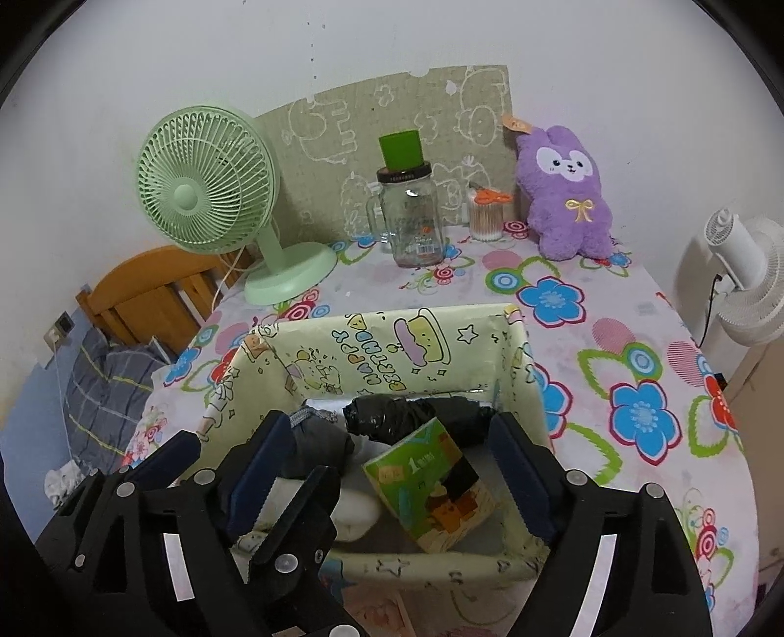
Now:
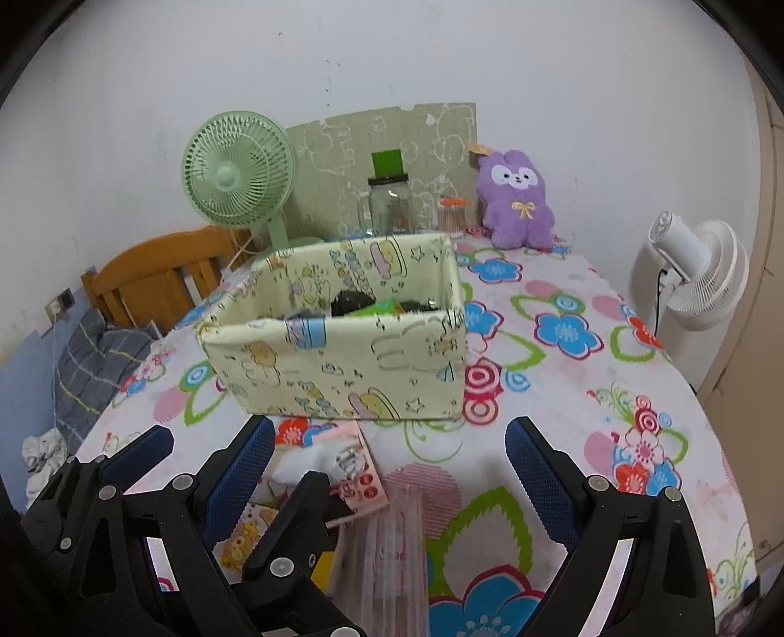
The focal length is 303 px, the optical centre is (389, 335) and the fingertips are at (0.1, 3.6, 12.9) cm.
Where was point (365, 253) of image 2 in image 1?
[387, 334]
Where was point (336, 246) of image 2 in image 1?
[341, 321]
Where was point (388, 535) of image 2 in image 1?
out of view
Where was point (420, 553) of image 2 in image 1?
out of view
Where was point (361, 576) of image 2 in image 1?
out of view
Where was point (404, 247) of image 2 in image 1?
[447, 326]
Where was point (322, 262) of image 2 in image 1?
[323, 346]
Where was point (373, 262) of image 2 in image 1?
[399, 346]
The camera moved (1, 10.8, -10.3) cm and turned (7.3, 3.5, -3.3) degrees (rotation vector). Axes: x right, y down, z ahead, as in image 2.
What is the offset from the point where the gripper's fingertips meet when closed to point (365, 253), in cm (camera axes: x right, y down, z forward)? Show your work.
In image 1: (387, 334)
Lens distortion: small
Without the rotation = (387, 334) rotated by (-7.3, -3.5, 3.3) degrees = (367, 372)
Disparity in y = 372 - 253 = 119 px
Pixels from centre = 372 - 335 = 37 px
Depth = (focal length · move down - pixels from centre · move ahead) / disparity = (303 · 10.8 - 37 · (-10.3)) / 119 = (3272.4 - (-381.1)) / 119 = 3653.5 / 119 = 30.7 cm
Right of the camera ≈ -2.5 cm
Down from the camera ≈ -8.6 cm
Offset = (right, down, depth) - fingertips = (-2.5, -8.6, 30.7) - (0.1, 3.6, 12.9) = (-2.6, -12.2, 17.8) cm
Between the fingers? no
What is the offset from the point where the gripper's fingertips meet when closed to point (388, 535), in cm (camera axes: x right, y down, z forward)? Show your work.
In image 1: out of view, so can't triangulate
Depth ≈ 14.2 cm
Right of the camera ≈ 0.0 cm
Down from the camera ≈ 11.2 cm
Offset = (right, down, depth) - fingertips = (0.0, 11.2, 14.2) - (0.1, 3.6, 12.9) = (-0.1, 7.6, 1.3) cm
Between the fingers? no
